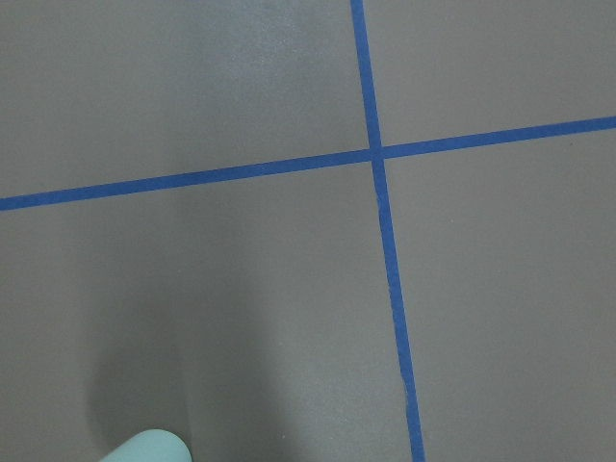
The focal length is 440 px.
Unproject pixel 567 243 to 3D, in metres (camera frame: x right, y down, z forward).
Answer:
(0.214, 0.012, 0.367)

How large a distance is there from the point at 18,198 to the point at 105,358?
14.6 cm

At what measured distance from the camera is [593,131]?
1.212 ft

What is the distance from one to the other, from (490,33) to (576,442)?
345 mm

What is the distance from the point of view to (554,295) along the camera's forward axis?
1.199 feet

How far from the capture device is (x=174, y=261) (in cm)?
35.8

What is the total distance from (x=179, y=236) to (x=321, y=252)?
0.381 ft

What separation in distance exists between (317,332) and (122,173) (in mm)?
203

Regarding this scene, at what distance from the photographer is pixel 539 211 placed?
1.203 feet

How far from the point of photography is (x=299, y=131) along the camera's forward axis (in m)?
0.36

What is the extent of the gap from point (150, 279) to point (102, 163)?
102mm

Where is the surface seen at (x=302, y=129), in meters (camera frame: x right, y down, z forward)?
(-0.004, -0.082, 0.364)

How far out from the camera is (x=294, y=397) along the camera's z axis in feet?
1.17

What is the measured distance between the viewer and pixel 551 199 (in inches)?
14.46

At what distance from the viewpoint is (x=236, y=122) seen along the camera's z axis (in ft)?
1.19

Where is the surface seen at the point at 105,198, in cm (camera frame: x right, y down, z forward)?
(-16.4, -2.5, 35.8)

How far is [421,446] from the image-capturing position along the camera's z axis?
14.12 inches

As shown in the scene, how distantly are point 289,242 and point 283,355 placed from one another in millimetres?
92
